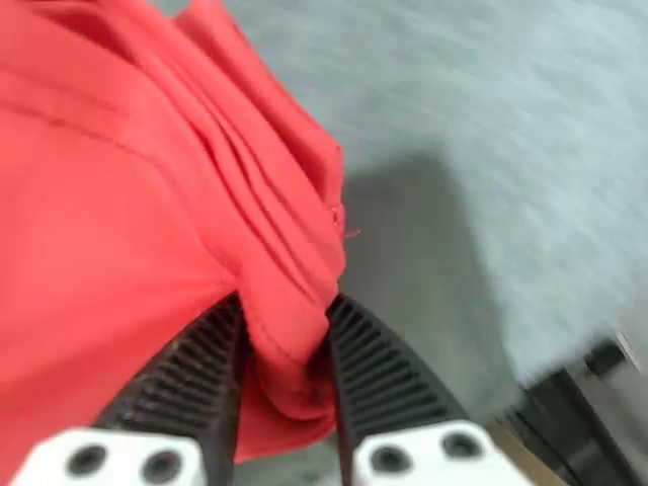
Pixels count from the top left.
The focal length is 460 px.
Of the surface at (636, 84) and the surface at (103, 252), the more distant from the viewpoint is the surface at (636, 84).
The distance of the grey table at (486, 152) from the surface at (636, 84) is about 97 millimeters.
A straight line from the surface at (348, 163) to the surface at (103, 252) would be 138 millimeters long.
